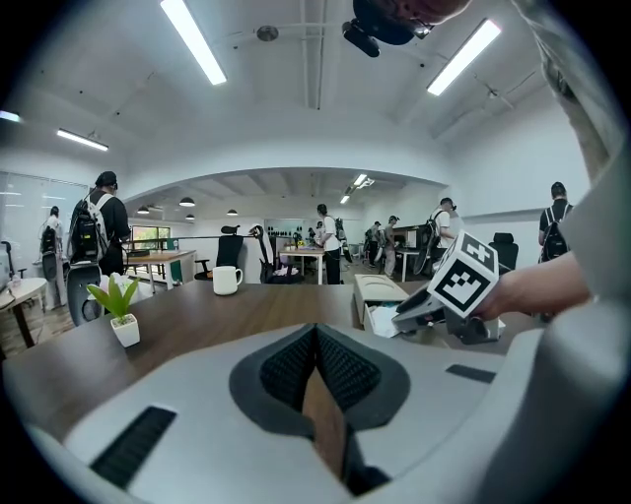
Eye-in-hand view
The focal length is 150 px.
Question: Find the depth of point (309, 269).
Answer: It's roughly 4.40 m from the lens.

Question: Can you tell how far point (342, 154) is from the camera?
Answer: Maybe 2.22 m.

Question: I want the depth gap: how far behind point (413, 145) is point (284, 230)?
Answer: 3.15 m behind.

